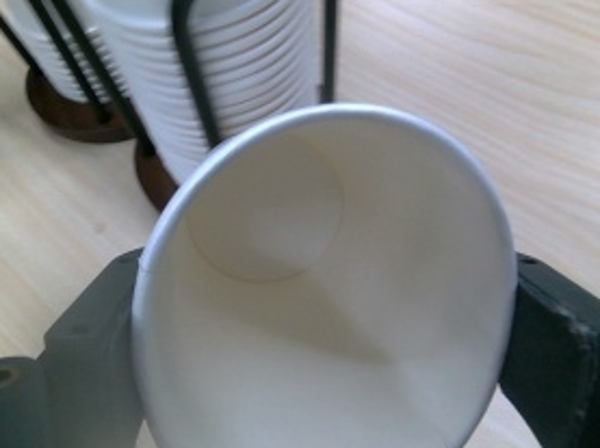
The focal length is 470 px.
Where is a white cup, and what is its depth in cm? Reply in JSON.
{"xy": [325, 284], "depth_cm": 14.2}
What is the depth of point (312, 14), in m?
0.162
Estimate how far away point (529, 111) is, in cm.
23.7
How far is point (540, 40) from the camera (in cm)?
25.9
